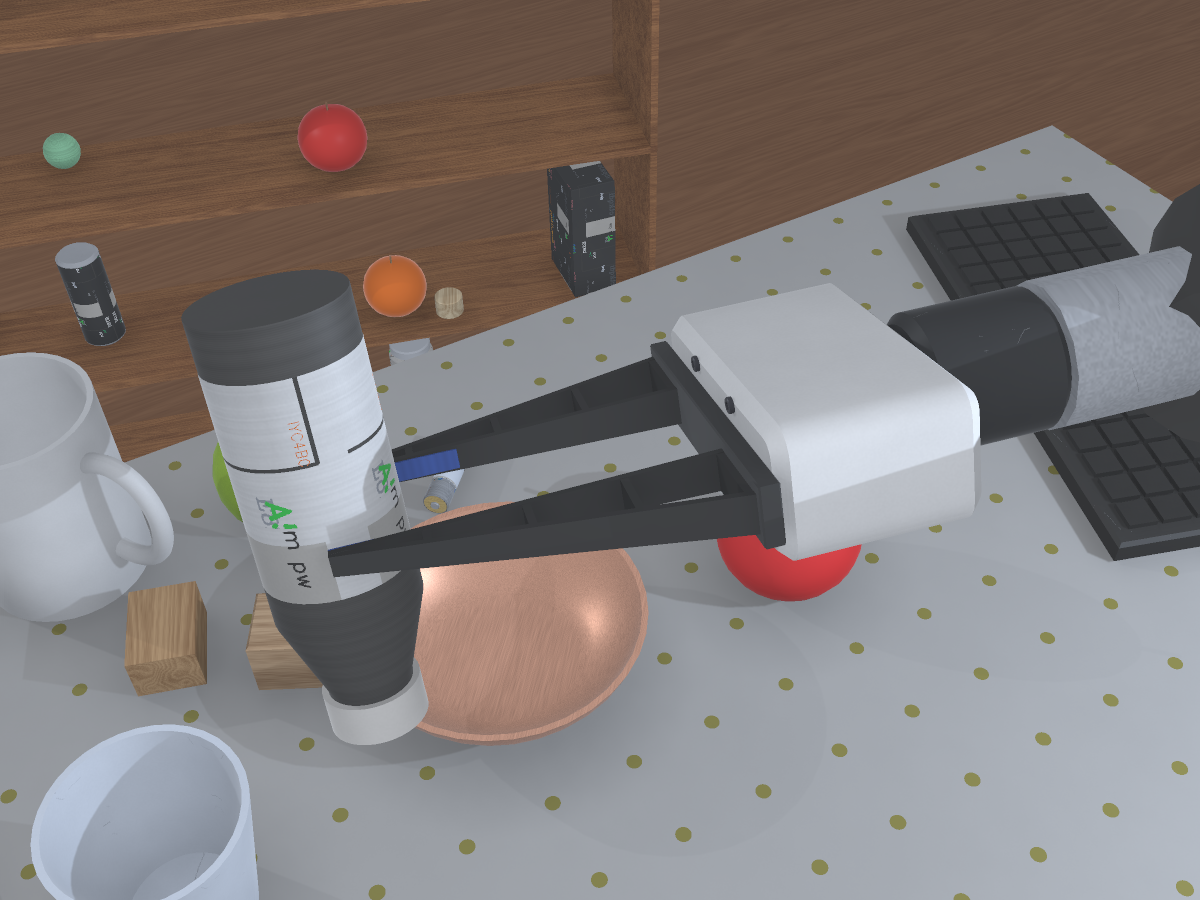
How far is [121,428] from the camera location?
1.95 meters

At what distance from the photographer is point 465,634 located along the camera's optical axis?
0.65m

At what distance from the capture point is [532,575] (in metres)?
0.67

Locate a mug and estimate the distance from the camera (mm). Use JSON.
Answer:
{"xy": [67, 496], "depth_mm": 616}

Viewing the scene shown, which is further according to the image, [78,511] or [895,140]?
[895,140]

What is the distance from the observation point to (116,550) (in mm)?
657

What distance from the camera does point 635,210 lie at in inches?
69.33

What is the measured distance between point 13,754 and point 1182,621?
56.6cm

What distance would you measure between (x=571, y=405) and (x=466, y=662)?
24.9 cm

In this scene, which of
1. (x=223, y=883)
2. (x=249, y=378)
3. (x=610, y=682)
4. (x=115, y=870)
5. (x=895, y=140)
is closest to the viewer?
(x=249, y=378)

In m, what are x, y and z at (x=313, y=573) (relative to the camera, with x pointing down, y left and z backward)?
(0.033, 0.078, -0.354)

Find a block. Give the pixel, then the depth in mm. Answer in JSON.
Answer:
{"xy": [166, 638], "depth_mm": 623}

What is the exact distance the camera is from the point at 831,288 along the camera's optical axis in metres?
0.42

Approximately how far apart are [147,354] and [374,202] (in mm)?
762

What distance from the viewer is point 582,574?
655 millimetres

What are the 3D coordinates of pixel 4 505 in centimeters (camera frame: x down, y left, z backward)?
(2.6, 27.4, -60.2)

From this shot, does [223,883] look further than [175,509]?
No

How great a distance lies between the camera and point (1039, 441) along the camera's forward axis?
29.06 inches

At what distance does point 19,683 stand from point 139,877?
137 millimetres
